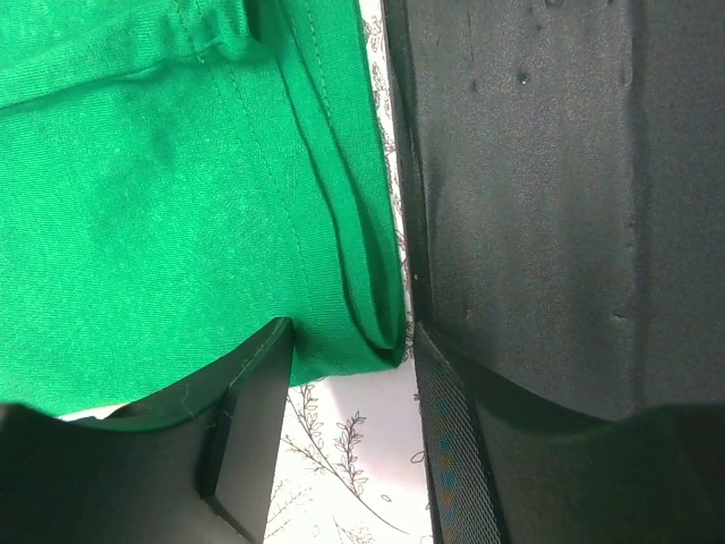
tcp to the green fabric seen at [195, 187] along the approach axis, how far
Report lengths in cm. Digits only. Answer: 3.4
I need to center on the green fabric seen at [195, 187]. Shift left or right? Answer: left
